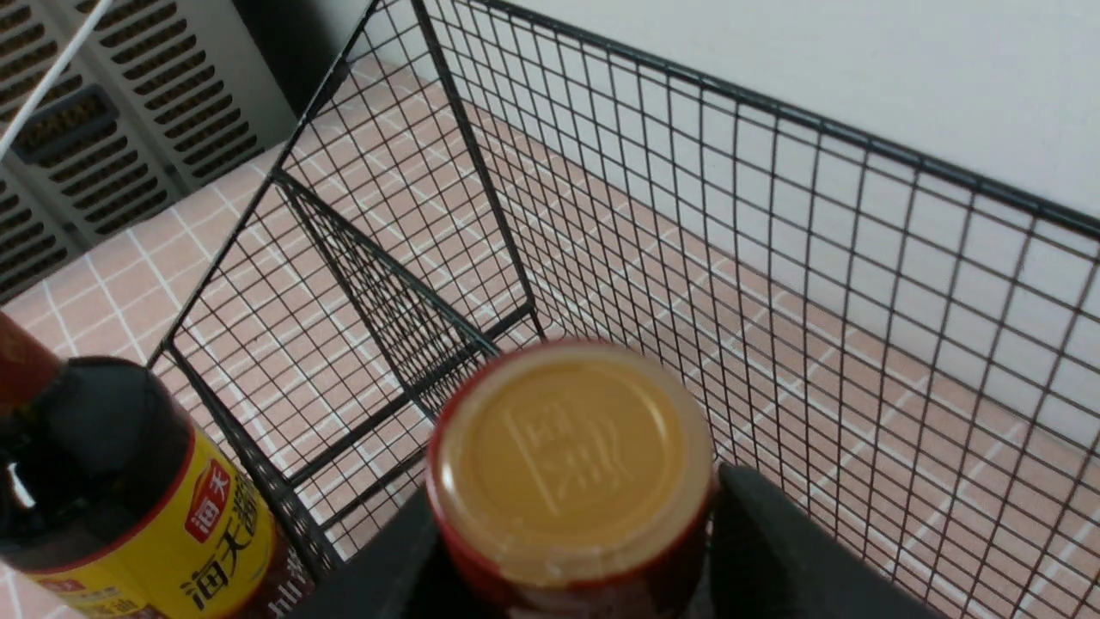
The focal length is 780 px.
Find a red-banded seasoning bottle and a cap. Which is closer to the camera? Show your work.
Red-banded seasoning bottle: pixel (139, 530), depth ≈ 21.7 cm
Cap: pixel (571, 462), depth ≈ 8.7 cm
Comparison: 8.7 < 21.7
Closer to the camera: cap
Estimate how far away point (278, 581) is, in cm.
25.9
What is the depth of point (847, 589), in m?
0.08
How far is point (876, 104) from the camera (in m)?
0.35
